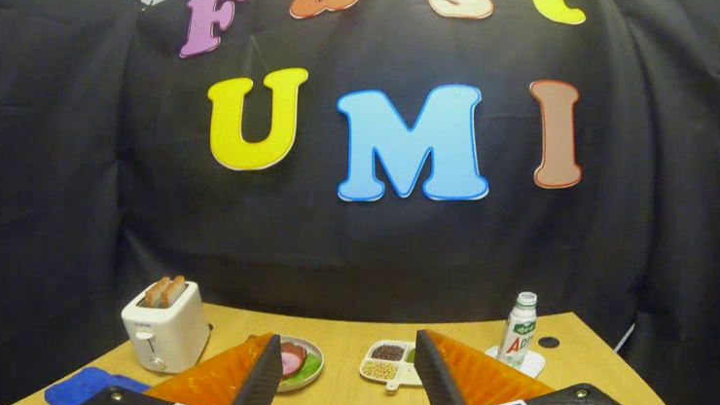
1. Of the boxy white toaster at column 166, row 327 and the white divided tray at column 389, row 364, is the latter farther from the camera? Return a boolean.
True
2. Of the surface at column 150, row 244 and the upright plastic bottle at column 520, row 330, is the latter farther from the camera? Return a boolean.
False
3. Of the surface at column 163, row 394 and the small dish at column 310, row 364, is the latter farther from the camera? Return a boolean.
True
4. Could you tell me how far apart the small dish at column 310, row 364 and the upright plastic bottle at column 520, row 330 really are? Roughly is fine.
40 centimetres
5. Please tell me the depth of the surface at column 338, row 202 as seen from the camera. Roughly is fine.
74 centimetres
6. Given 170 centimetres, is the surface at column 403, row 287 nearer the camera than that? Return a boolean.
True
